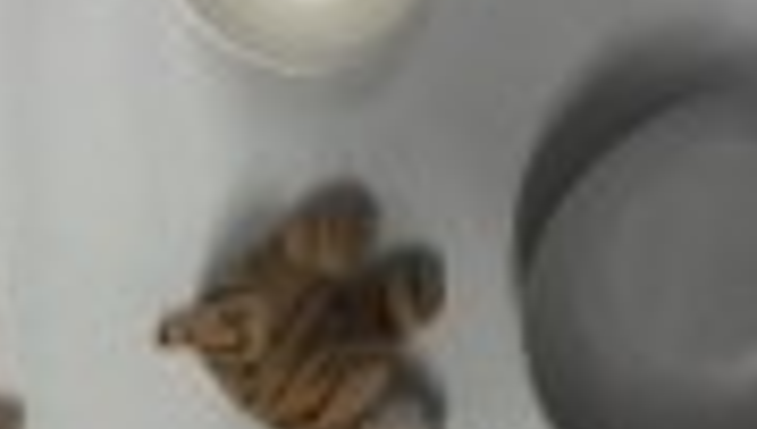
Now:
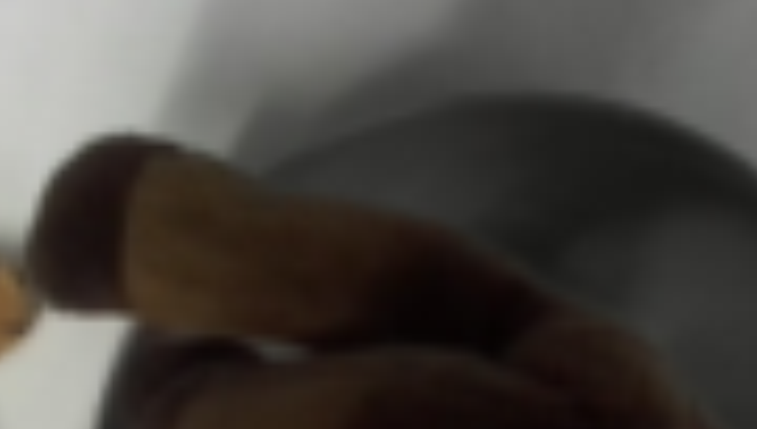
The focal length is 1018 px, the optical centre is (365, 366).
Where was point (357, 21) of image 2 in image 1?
[580, 58]
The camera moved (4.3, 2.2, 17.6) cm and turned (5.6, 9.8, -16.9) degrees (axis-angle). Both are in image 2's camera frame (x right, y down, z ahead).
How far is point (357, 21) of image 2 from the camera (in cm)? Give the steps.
Match in image 1: (580, 58)
Lens distortion: small
Without the rotation = (580, 58) rotated by (-5.6, -9.8, 16.9) degrees = (464, 216)
Parallax in y = 216 − 21 = 195 px
Pixels from centre = 216 − 366 = -150 px
Depth = (focal length × move down − pixels from centre × move ahead) ÷ parallax = (1018 × 2.2 − (-150) × 17.6) ÷ 195 = (2239.6 − (-2640)) ÷ 195 = 4879.6 ÷ 195 = 25.0 cm
